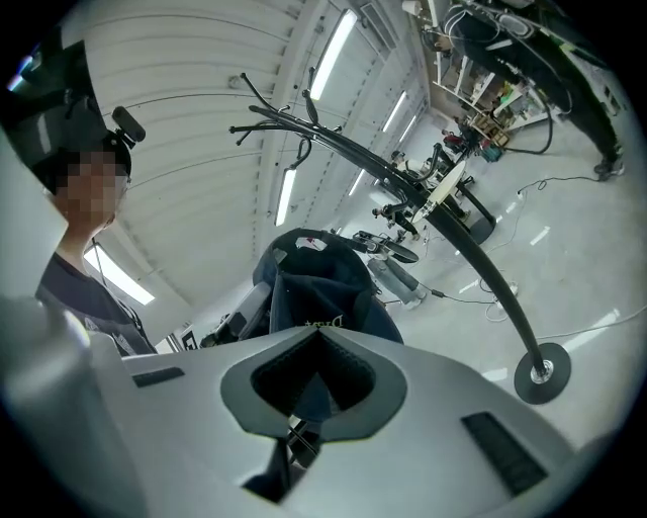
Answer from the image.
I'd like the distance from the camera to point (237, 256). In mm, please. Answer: 3132 mm.
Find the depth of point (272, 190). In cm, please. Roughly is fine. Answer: 259 cm.
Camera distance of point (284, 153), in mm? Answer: 2162 mm.
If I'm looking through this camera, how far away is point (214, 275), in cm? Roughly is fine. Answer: 288 cm.
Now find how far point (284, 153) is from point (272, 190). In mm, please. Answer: 702 mm.
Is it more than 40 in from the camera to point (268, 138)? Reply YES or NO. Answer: YES.
